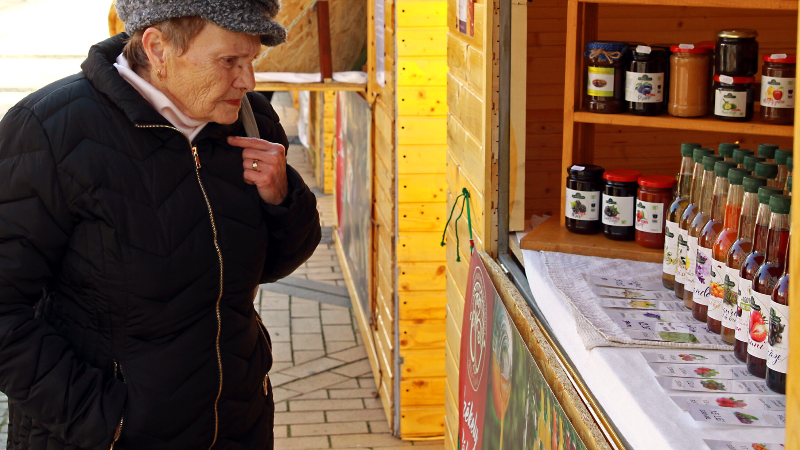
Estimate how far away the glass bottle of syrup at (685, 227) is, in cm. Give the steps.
Edges: (704, 147), (674, 292)
Real span ≈ 37.4 cm
Apparent span = √((704 − 674)² + (292 − 147)²) = 148 px
Focal length ≈ 980 px
Depth = focal length × real span / apparent span = 980 × 37.4 / 148 = 247.6 cm
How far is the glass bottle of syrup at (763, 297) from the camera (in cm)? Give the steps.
Edges: (782, 194), (750, 372)
Real span ≈ 36.0 cm
Apparent span = √((782 − 750)² + (372 − 194)²) = 181 px
Depth = focal length × real span / apparent span = 980 × 36.0 / 181 = 194.9 cm
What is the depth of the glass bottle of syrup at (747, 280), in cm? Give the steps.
Edges: (770, 186), (734, 354)
Real span ≈ 36.0 cm
Apparent span = √((770 − 734)² + (354 − 186)²) = 172 px
Depth = focal length × real span / apparent span = 980 × 36.0 / 172 = 205.1 cm
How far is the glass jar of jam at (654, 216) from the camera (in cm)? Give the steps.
Edges: (657, 175), (648, 247)
Real span ≈ 20.7 cm
Apparent span = √((657 − 648)² + (247 − 175)²) = 73 px
Depth = focal length × real span / apparent span = 980 × 20.7 / 73 = 277.9 cm
